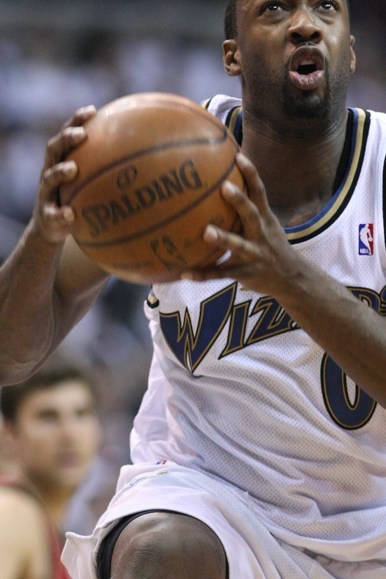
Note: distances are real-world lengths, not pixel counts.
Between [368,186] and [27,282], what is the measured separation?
953mm

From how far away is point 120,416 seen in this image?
18127 mm

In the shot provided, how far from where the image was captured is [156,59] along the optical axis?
1105 inches

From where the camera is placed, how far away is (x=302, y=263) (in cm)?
514

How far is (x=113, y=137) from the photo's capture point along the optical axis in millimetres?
5288

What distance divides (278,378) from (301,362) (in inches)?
2.6

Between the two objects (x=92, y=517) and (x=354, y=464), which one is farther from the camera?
(x=92, y=517)

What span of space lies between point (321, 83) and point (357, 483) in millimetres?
969

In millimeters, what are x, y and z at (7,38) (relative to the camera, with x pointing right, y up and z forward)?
(-1961, 2652, 27696)

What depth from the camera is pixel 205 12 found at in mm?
30493

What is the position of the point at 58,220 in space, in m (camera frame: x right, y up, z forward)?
(-0.28, 0.14, 5.42)

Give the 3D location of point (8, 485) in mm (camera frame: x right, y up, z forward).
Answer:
(-635, -676, 9017)

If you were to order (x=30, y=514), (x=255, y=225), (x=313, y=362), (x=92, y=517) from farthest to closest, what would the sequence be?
1. (x=92, y=517)
2. (x=30, y=514)
3. (x=313, y=362)
4. (x=255, y=225)

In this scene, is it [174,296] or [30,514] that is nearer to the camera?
[174,296]

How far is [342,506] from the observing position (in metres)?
6.33

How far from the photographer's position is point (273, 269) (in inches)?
197

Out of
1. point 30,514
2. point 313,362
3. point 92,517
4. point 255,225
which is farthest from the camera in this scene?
point 92,517

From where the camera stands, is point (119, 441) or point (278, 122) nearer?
point (278, 122)

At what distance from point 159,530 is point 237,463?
3.03 feet

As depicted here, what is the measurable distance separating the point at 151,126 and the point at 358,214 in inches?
45.5

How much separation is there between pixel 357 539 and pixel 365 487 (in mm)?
167

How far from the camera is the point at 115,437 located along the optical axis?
57.9 feet

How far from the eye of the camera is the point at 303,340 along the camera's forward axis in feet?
20.5
